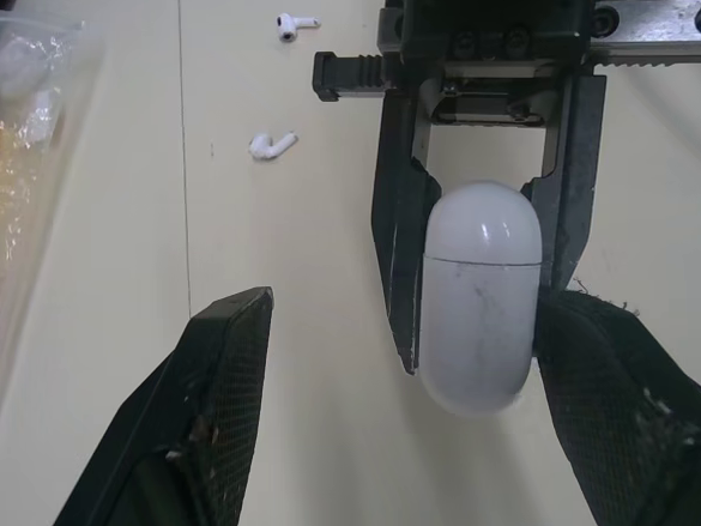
How far would I have to move to get from the earbud case at <482, 308> to the surface at <680, 132> in a straight line? I need it in centimetres. Number only.
20.7
Camera-to-earbud case at <482, 308> range? I need it in centimetres. Number only.
8.6
Depth to the surface at <433, 5>, please. I need it in centimetres. Number only.
10.1
Need the camera-distance difference: the surface at <680, 132> minus the surface at <675, 390>. I need it in centimetres. Number only.
16.1
What's the distance to the surface at <617, 481> from the camera position? I need it in centimetres. Number only.
6.6
